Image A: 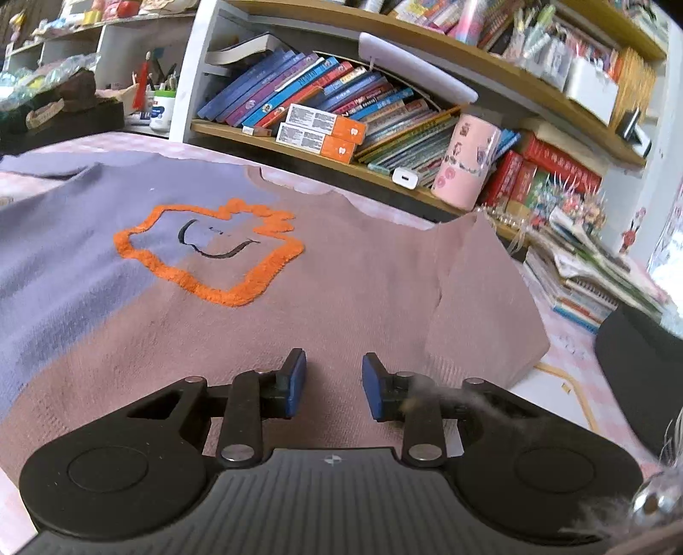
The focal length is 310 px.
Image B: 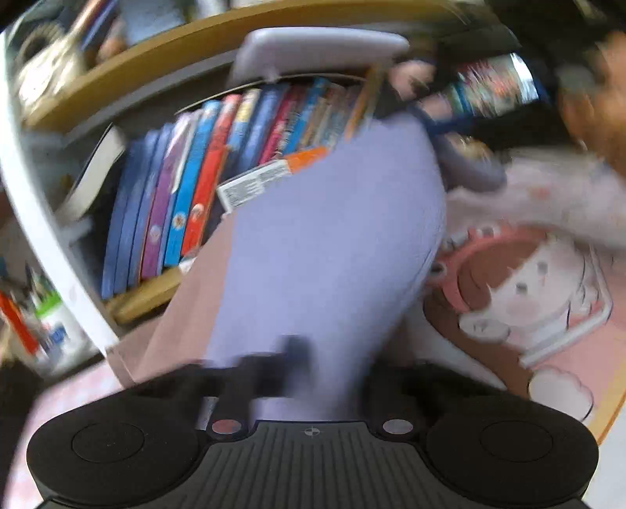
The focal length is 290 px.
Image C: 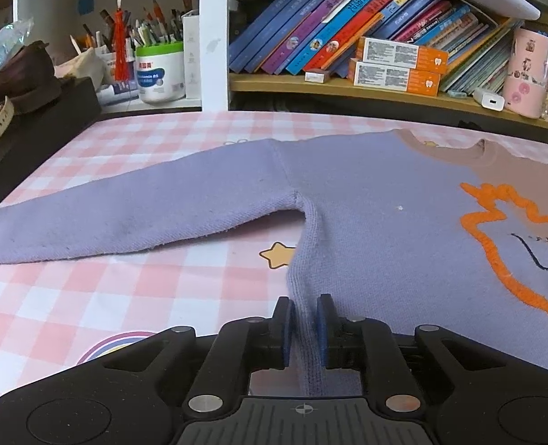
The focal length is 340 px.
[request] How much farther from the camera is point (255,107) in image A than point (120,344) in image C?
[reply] 42.0 centimeters.
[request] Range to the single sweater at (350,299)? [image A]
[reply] 23.1 centimeters.
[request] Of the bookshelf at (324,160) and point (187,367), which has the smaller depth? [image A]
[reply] Point (187,367).
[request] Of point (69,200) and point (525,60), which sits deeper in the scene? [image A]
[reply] Point (525,60).
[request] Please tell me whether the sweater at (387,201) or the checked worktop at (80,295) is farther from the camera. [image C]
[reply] The sweater.
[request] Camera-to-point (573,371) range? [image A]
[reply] 25.2 centimeters.
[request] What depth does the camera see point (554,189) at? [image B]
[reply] 30.6 centimeters.
